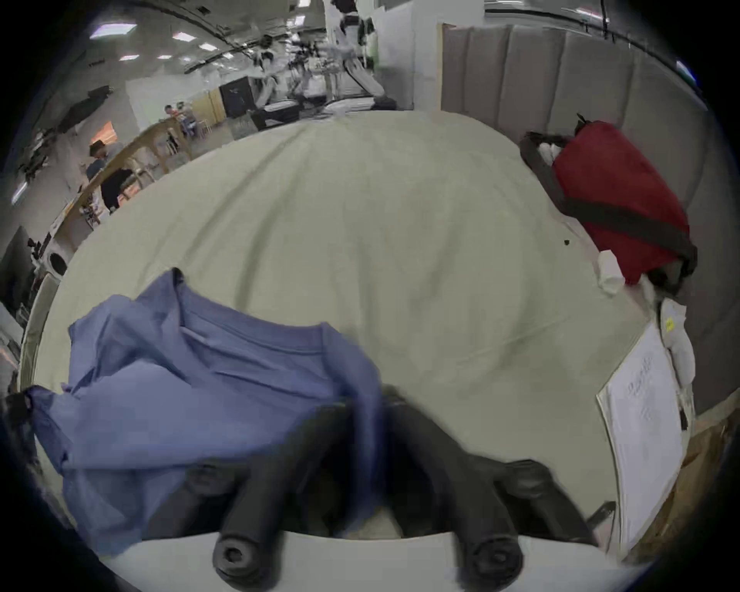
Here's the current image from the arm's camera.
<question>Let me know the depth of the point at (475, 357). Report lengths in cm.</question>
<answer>Somewhere near 12.2 cm.</answer>
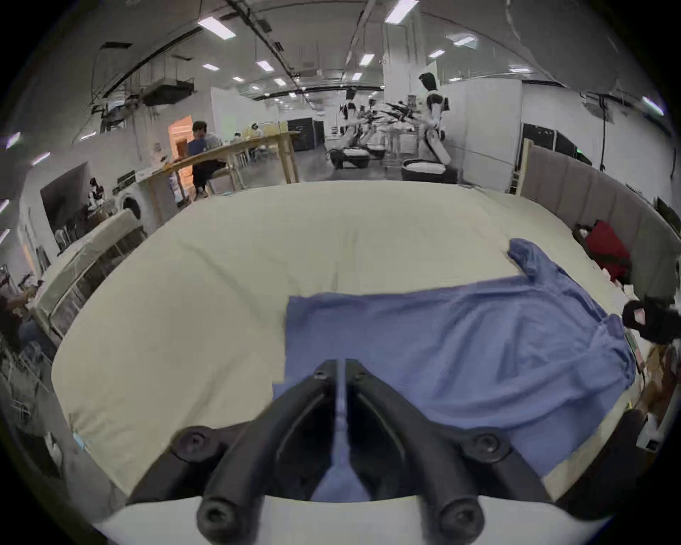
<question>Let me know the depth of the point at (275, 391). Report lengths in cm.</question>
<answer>Somewhere near 19.0 cm.</answer>
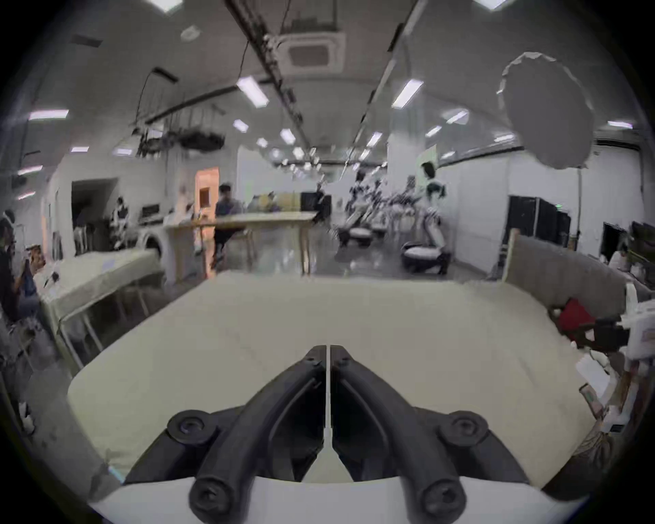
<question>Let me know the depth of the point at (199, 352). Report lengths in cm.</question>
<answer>Somewhere near 47.7 cm.</answer>
